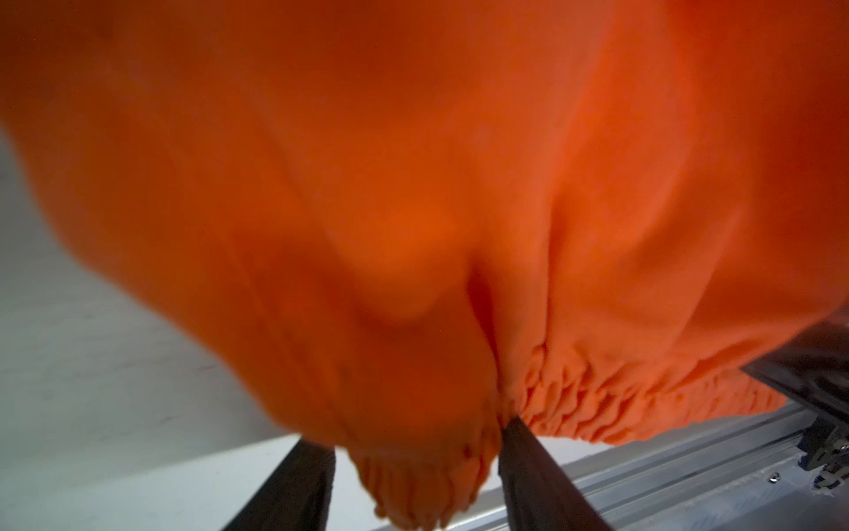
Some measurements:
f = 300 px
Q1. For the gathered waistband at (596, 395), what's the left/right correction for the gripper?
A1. 0.062 m to the right

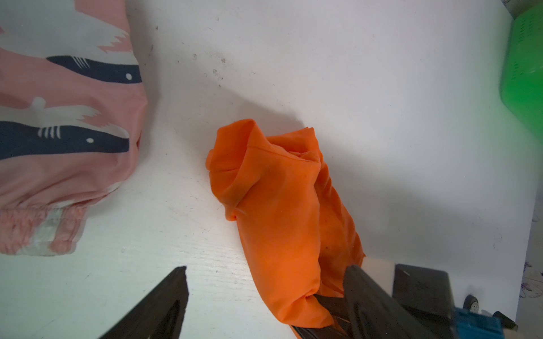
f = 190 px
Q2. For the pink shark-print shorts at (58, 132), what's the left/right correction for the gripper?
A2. 0.140 m to the left

